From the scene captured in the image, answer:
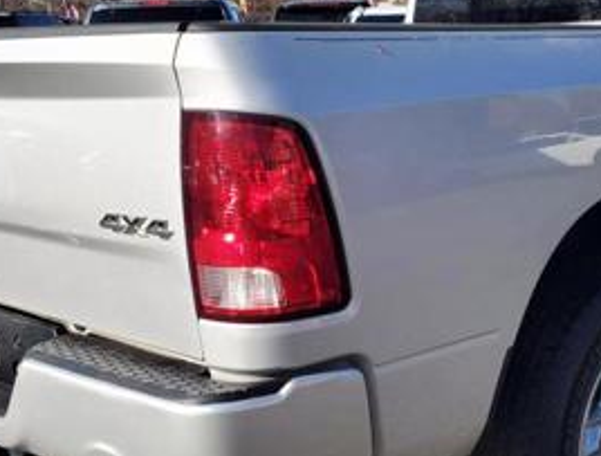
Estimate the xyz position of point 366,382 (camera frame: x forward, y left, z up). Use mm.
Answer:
(1931, -136, -310)

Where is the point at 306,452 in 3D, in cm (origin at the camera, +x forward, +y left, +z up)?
(191, -2, -44)

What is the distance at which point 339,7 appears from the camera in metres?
11.2

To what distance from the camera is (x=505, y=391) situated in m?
2.27

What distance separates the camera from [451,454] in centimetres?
215

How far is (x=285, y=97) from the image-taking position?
181 cm

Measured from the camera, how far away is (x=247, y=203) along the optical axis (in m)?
1.84

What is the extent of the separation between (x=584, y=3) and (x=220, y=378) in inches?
90.0

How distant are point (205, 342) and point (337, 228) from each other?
34 cm

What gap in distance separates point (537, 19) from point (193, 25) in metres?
2.15

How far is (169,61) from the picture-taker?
1.88 metres

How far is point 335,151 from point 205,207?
27 cm

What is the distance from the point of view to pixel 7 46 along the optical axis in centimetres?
232

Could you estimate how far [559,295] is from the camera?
2372mm

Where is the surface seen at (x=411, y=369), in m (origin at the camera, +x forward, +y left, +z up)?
(1.99, -0.23, -0.30)

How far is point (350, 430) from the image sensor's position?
6.33 feet

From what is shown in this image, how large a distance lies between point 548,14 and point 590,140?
1.53 meters

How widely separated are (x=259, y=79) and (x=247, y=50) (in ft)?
0.21
